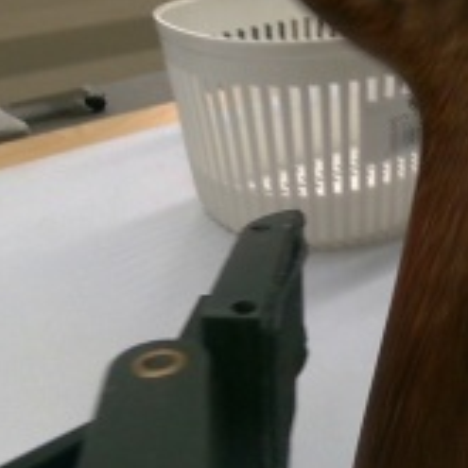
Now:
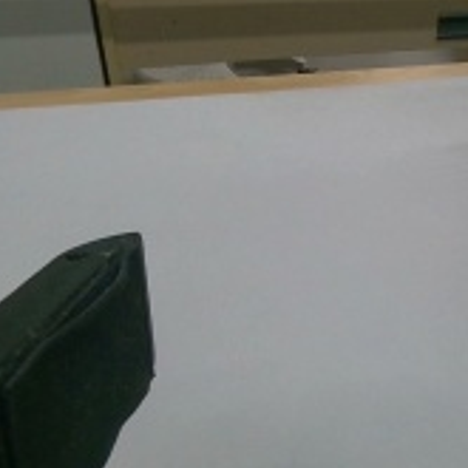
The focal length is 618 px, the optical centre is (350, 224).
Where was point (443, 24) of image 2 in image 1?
hidden
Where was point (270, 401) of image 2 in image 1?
out of view
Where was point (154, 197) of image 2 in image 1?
out of view
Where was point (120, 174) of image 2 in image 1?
out of view
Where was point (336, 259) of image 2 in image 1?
out of view
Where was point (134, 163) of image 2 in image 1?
out of view
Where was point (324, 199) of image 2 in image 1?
out of view
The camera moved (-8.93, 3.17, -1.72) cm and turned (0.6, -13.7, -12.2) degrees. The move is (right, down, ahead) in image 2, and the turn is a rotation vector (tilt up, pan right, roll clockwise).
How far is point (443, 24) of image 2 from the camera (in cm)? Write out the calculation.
Match in image 1: hidden, so can't triangulate
Estimated depth ≈ 156.5 cm
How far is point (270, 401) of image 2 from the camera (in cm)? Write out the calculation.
Match in image 1: out of view, so can't triangulate
Estimated depth ≈ 19.0 cm
